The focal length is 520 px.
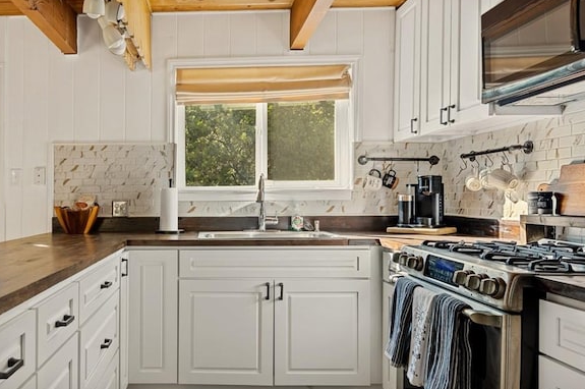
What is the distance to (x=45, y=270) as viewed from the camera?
1.56 meters

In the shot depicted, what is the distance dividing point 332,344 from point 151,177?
1551 millimetres

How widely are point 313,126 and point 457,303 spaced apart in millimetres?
2018

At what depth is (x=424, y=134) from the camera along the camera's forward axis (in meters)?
2.91

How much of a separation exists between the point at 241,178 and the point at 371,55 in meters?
1.17

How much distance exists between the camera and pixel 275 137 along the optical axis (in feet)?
11.4

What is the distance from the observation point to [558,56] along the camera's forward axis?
1610 millimetres

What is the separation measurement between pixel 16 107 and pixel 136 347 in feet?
5.74

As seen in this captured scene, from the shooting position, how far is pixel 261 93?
133 inches

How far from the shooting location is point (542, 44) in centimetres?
170

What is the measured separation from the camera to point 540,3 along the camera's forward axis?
170 cm

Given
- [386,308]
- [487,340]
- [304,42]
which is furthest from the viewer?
[304,42]

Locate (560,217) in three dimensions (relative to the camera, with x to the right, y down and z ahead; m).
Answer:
(1.10, 0.09, 2.13)

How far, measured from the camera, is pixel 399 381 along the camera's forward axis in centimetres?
240

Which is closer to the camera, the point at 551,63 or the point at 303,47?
the point at 551,63

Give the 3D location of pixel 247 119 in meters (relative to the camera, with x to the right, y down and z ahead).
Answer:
(-0.30, -0.50, 3.46)

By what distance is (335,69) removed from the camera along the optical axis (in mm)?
3381

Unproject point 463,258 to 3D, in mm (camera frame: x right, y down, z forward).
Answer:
(607, 226, 1839)

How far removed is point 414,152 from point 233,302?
1.54 meters

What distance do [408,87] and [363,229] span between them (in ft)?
3.09

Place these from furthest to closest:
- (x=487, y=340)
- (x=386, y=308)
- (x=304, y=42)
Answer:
1. (x=304, y=42)
2. (x=386, y=308)
3. (x=487, y=340)

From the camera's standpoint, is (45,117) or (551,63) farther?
(45,117)

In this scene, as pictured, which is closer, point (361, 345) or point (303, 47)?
point (361, 345)
